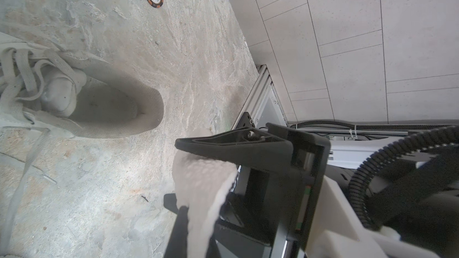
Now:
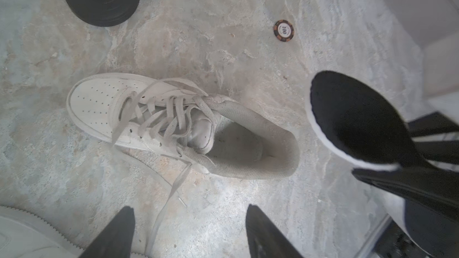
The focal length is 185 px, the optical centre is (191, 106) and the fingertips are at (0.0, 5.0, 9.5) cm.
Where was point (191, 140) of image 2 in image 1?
[47, 103]
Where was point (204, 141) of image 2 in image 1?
[63, 102]
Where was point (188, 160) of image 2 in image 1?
[43, 126]
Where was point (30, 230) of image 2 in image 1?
out of view
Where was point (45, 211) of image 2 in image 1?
out of view
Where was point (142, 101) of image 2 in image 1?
out of view
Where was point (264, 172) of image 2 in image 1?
[136, 128]
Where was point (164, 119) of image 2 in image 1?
out of view
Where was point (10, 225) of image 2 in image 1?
out of view
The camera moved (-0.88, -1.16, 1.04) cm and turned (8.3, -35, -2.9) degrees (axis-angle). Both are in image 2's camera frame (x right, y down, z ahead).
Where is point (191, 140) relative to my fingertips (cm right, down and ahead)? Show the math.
Match in image 1: (47, 103)
Lens distortion: small, but non-square pixels can throw off triangulation
Depth ≈ 18.1 cm
Right of the camera ≈ 0.0 cm
Down from the camera ≈ 3.1 cm
From the fingertips = (right, down, depth) - fingertips = (0.0, 3.1, 18.1) - (0.0, 5.0, 9.5) = (0.0, -1.9, 8.6) cm
Between the fingers? no
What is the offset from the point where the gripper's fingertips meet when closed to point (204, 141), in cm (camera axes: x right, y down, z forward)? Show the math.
Match in image 1: (63, 102)
Lens distortion: small, but non-square pixels can throw off triangulation
Depth ≈ 17.7 cm
Right of the camera ≈ 1.2 cm
Down from the camera ≈ 3.1 cm
From the fingertips = (right, down, depth) - fingertips = (1.2, 3.1, 17.7) - (0.0, 5.0, 9.5) = (1.2, -1.9, 8.2) cm
Between the fingers? no
